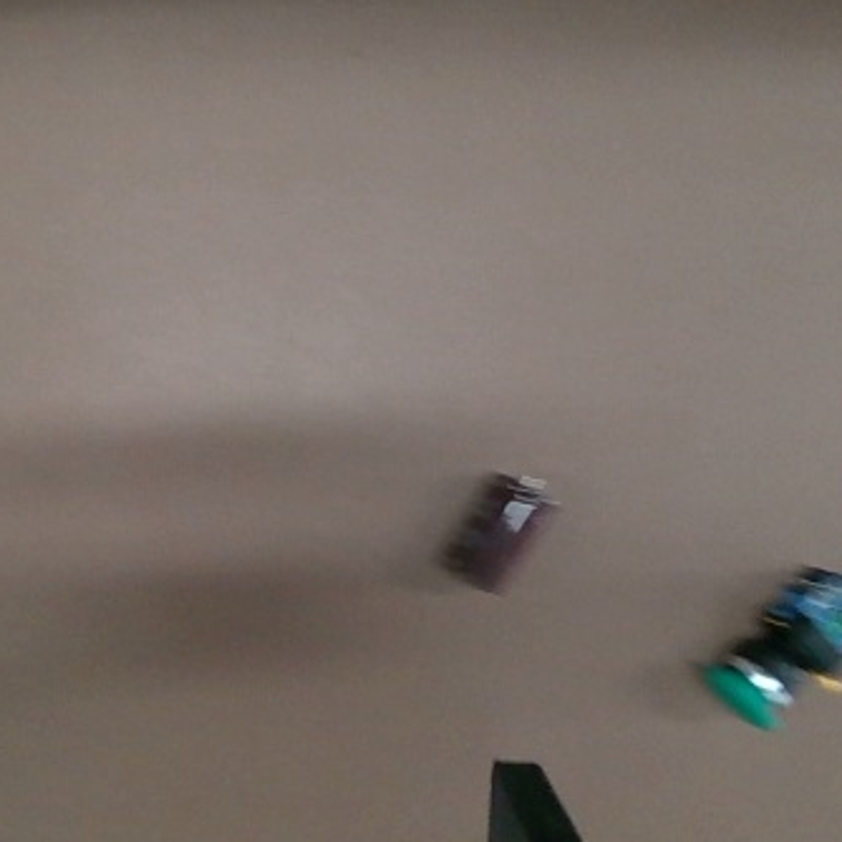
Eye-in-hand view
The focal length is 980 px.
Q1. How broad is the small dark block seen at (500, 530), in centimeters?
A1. Around 3.6 centimeters

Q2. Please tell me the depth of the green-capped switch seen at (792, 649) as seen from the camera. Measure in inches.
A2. Around 17.9 inches

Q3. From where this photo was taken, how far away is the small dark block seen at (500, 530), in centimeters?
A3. Around 44.9 centimeters

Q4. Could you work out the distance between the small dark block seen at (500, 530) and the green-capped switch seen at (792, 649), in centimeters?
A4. Around 15.1 centimeters

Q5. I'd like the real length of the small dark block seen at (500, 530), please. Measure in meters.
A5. Around 0.061 meters

